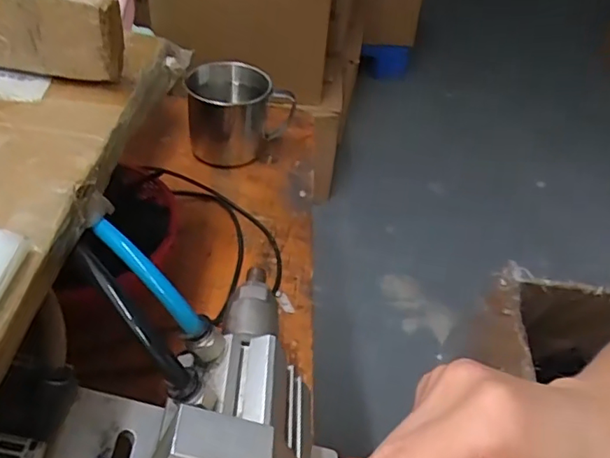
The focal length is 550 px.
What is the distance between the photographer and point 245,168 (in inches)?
19.75

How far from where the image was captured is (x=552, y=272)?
2.102 metres

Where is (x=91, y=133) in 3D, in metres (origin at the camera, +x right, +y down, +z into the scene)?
(-0.100, -0.045, 0.259)

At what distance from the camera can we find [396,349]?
1.296 meters

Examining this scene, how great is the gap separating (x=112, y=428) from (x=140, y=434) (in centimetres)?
1.3

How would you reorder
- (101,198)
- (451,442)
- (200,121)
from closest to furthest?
(451,442) → (101,198) → (200,121)

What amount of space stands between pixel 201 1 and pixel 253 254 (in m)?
1.004

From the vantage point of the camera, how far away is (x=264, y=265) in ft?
1.360

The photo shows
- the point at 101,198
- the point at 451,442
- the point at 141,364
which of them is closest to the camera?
the point at 451,442

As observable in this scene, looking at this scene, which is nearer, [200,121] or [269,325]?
[269,325]

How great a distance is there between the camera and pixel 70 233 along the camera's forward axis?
0.220 metres

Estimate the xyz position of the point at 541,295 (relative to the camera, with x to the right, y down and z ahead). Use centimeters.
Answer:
(35.0, 9.8, 81.9)

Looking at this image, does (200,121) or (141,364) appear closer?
(141,364)

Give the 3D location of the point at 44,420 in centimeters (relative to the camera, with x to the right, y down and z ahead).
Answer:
(-10.5, 7.7, 22.3)

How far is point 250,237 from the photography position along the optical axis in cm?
43.7

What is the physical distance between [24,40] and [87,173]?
3.64 inches

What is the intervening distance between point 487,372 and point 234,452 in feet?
0.310

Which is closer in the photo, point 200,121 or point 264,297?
point 264,297

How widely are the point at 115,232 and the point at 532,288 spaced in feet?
2.357

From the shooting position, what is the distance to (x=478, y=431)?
17.8 centimetres

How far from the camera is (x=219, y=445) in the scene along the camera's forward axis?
19.7 centimetres

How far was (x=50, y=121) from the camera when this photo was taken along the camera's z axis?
263 mm

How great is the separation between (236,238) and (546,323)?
63.6 centimetres
